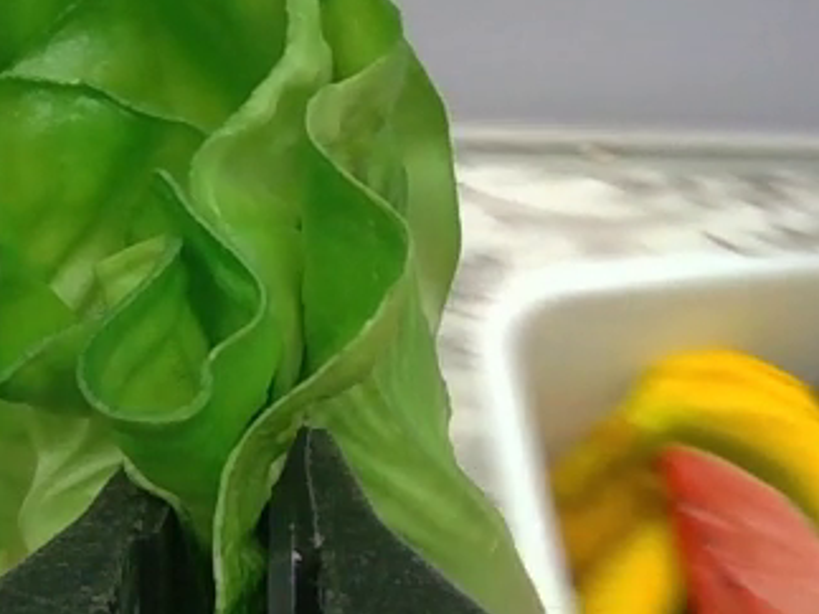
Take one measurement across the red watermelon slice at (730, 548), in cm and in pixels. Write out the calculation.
True size ≈ 5.6 cm
Edges: (682, 559), (818, 530)
Apparent size = √((818 - 682)² + (559 - 530)²) = 139 px
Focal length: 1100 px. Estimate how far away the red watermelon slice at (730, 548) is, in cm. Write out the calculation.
Distance from the camera = focal length · true size / apparent size = 1100 · 5.6 / 139 = 44.3 cm
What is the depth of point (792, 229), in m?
0.660
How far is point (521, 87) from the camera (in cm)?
70.2
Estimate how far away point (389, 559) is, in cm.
9.6
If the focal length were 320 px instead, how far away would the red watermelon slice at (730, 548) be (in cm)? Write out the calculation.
Distance from the camera = focal length · true size / apparent size = 320 · 5.6 / 139 = 12.9 cm
